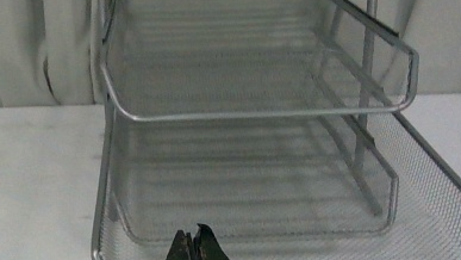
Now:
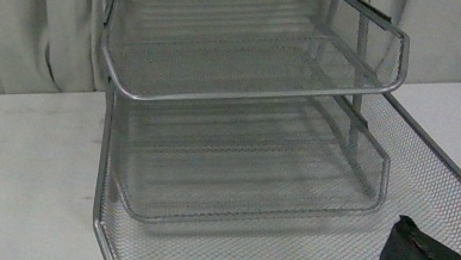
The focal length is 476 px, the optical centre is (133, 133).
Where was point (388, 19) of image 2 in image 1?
[396, 34]
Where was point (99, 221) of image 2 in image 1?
[98, 251]
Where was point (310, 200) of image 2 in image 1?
[316, 219]
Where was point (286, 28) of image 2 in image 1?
[289, 39]
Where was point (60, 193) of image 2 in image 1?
[58, 212]
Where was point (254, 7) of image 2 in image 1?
[256, 19]
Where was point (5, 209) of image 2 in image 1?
[1, 229]
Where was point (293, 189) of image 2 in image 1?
[298, 207]
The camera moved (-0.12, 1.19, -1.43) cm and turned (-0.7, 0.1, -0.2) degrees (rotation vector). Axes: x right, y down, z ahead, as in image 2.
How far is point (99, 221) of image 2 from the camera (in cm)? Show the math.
Same point in image 1: (98, 251)
Lens distortion: small
With the camera's turn undone = (98, 251) rotated by (0.7, -0.1, 0.2) degrees = (97, 245)
Parallax in y = 245 - 221 = 24 px
Pixels from centre = 245 - 133 = 112 px
Depth = (focal length * move down - pixels from centre * move ahead) / parallax = (476 * 1.19 - 112 * (-1.43)) / 24 = (566.44 - (-160.16)) / 24 = 726.6 / 24 = 30.3 cm
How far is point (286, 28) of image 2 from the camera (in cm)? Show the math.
Same point in image 1: (289, 39)
Lens distortion: small
With the camera's turn undone = (289, 39) rotated by (0.7, -0.1, 0.2) degrees = (289, 34)
Parallax in y = 34 - 28 = 6 px, too small to triangulate
Depth by eye ≈ 69.2 cm
